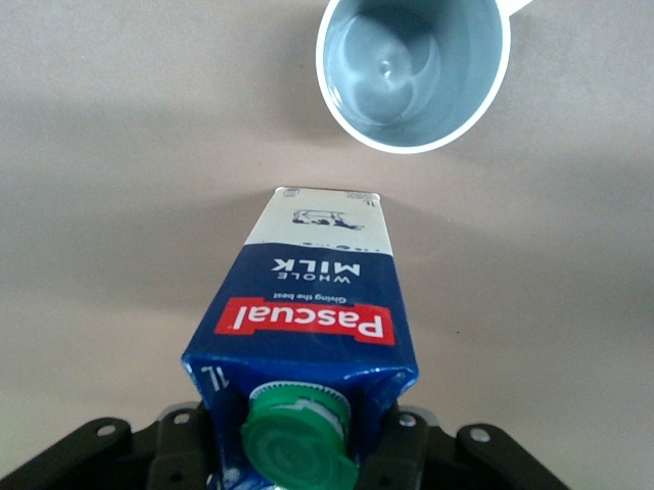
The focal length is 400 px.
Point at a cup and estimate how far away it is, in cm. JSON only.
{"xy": [412, 70], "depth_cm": 25.4}
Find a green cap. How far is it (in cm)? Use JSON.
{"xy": [296, 429], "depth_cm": 10.7}
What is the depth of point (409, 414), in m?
0.117
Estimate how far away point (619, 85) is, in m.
0.259
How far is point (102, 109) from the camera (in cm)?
26.7
